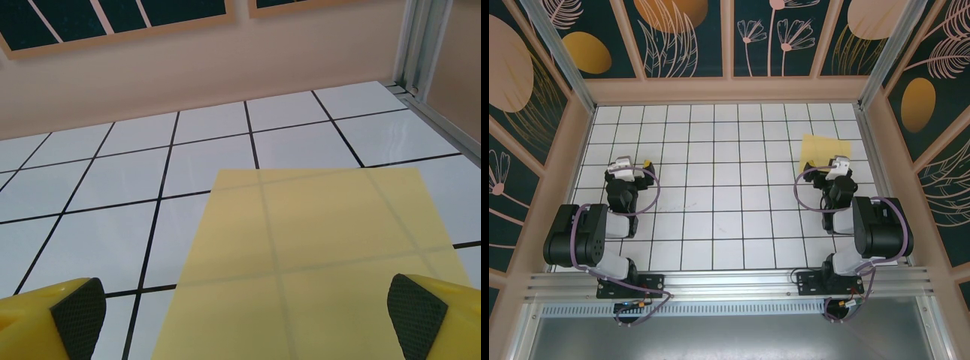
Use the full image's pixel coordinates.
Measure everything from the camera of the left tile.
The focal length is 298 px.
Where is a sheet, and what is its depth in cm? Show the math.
Pixel: (300, 248)
Edges: (185, 264), (461, 264)
Span in pixels = 461 - 185 = 276 px
Real span: about 19.2 cm
Distance = focal length * real span / span in pixels = 298 * 19.2 / 276 = 20.7 cm
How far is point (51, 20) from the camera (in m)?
0.394
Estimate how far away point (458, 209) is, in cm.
23.1
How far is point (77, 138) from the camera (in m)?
0.424
